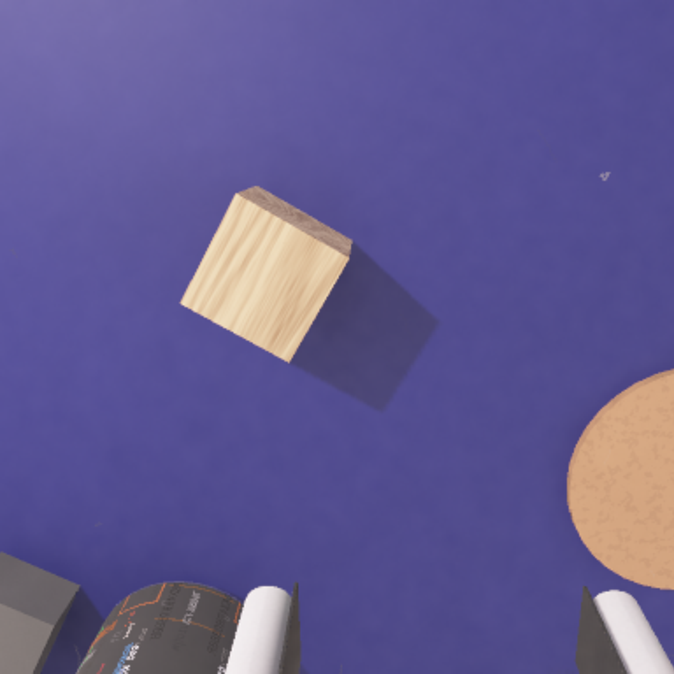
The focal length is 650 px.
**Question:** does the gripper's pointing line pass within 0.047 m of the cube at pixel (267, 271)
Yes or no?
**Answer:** No.

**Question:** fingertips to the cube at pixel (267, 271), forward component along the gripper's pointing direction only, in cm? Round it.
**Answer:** ~7 cm.

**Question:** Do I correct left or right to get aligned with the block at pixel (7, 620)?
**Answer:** Left.

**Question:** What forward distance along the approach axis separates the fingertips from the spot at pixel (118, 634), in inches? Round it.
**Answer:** ~3 in.

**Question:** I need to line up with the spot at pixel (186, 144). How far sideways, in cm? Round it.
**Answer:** Left by 8 cm.

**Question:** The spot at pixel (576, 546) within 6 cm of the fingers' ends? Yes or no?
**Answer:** No.

